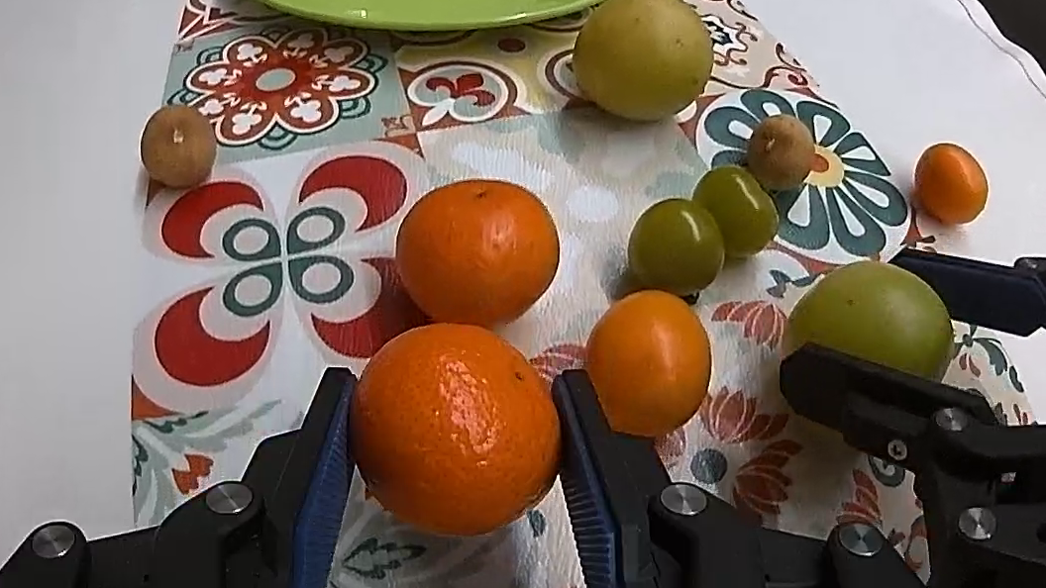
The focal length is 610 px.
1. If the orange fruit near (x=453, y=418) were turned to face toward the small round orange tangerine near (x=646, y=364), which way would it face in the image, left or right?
right
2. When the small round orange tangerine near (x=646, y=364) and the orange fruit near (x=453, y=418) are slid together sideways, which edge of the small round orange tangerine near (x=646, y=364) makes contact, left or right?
left
